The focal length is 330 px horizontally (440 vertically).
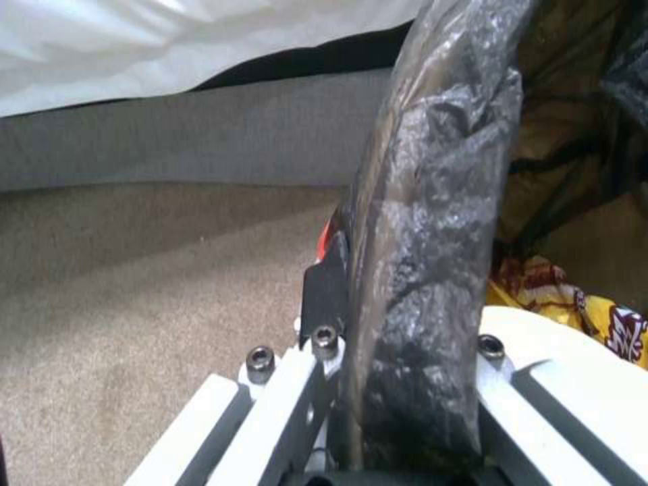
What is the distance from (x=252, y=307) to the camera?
48.8 centimetres

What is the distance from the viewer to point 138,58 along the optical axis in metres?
0.285

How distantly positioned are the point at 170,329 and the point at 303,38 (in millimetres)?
333

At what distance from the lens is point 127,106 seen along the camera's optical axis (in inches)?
17.53

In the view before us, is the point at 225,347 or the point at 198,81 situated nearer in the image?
the point at 198,81

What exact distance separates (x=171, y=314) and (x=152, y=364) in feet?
0.183

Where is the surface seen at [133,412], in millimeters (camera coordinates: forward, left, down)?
(402, 233, 154)

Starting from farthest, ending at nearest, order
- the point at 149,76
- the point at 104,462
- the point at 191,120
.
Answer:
the point at 191,120, the point at 104,462, the point at 149,76

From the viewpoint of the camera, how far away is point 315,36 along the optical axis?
351mm

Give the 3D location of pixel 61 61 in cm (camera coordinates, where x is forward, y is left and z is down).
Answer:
(26.5, 21.3, -11.4)

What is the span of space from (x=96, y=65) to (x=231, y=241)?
278mm

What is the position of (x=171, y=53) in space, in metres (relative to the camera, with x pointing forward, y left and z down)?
(0.293, 0.136, -0.130)

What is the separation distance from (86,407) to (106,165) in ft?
0.866

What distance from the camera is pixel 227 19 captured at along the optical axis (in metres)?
0.289

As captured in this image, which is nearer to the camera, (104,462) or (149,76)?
(149,76)

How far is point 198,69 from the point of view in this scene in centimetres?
31.6

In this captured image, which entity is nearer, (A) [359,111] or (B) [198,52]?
(B) [198,52]

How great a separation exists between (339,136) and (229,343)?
11.40 inches

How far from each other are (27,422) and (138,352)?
0.406 ft

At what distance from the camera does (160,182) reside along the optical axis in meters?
0.549

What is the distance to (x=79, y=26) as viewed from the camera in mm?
250

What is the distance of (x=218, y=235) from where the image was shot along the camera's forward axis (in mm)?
529

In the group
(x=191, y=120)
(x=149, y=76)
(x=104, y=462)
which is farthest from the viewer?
(x=191, y=120)
